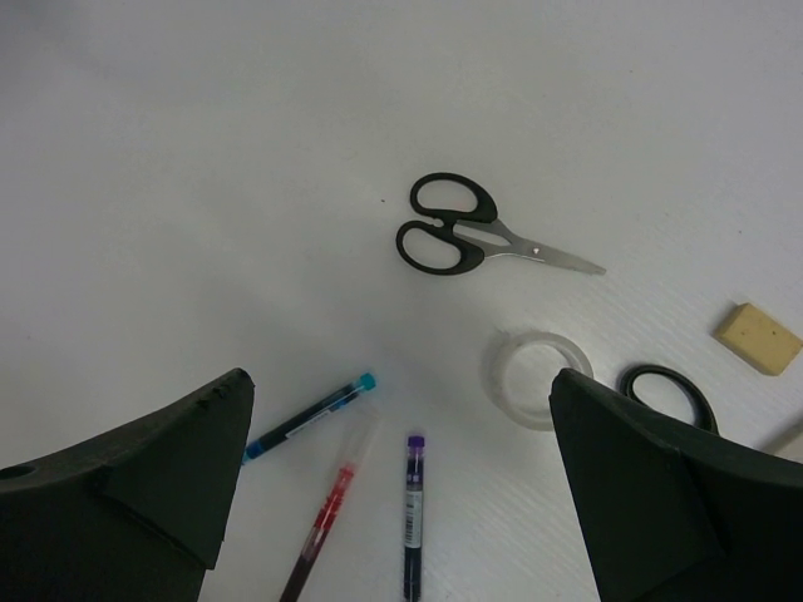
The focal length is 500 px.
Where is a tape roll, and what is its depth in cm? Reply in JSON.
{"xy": [537, 379], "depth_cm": 26.7}
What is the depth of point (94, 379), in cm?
31.0
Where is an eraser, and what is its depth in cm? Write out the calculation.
Pixel: (758, 336)
Edge pixels: (743, 359), (773, 319)
Apparent span = sqrt((773 - 743)^2 + (359 - 319)^2) = 50 px
Real span: about 2.4 cm
Depth = focal length * real span / apparent span = 500 * 2.4 / 50 = 24.0 cm
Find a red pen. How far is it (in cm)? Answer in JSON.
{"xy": [330, 512], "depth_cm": 27.2}
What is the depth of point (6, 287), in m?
0.328
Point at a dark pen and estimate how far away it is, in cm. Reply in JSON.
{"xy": [413, 514], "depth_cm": 26.3}
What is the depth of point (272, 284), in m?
0.297
